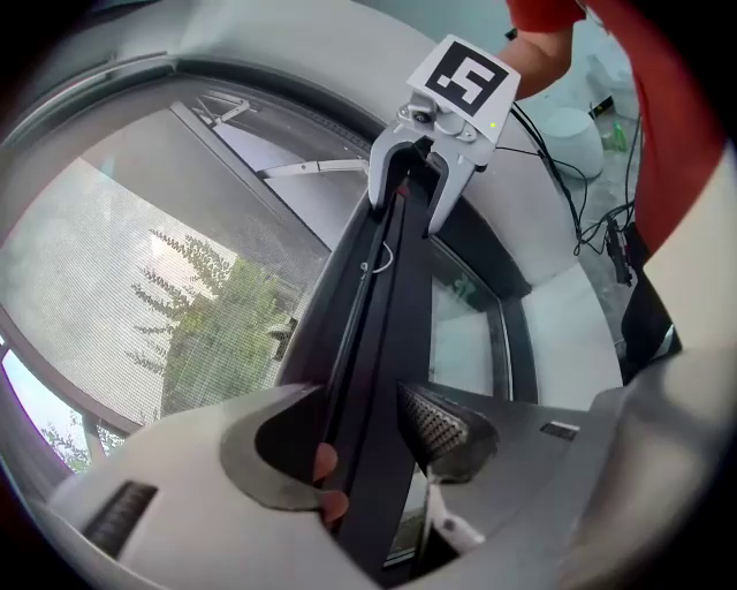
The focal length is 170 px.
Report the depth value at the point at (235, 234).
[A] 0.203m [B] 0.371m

B

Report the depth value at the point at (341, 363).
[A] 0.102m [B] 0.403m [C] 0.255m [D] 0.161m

A

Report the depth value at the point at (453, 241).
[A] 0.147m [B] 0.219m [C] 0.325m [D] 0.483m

D

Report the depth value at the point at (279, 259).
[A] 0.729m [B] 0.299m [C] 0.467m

C

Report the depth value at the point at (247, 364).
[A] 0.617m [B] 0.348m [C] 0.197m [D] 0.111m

B

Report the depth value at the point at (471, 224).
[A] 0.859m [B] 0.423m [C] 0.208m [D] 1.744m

B

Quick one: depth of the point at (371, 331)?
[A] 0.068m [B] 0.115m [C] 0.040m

B

